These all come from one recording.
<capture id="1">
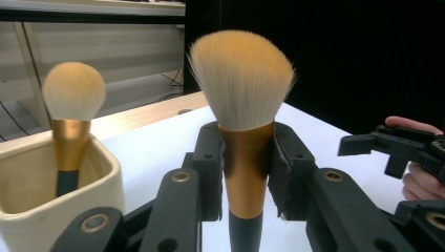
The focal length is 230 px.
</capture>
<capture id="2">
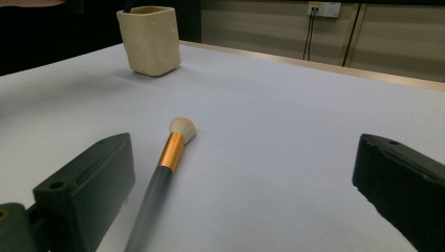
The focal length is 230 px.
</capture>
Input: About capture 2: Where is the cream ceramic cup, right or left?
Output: Left
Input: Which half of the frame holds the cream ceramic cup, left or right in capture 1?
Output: Left
